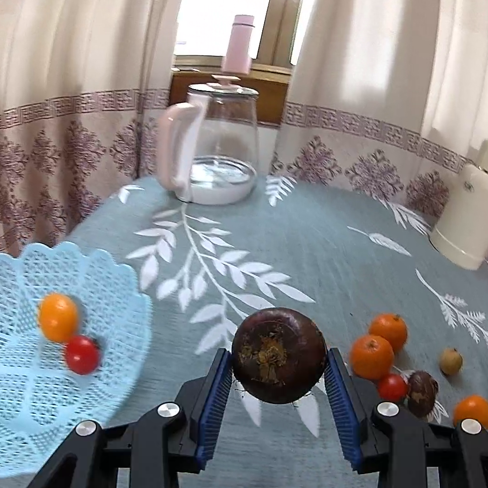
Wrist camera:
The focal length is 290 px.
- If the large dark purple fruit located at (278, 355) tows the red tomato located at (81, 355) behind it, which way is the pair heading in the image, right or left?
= right
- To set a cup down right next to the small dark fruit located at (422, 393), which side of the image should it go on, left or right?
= right
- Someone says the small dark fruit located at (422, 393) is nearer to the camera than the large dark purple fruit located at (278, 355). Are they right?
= no
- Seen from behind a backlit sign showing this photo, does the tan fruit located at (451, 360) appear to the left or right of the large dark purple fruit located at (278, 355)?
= left
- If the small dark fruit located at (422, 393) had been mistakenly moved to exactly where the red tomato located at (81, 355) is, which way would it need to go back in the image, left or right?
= right
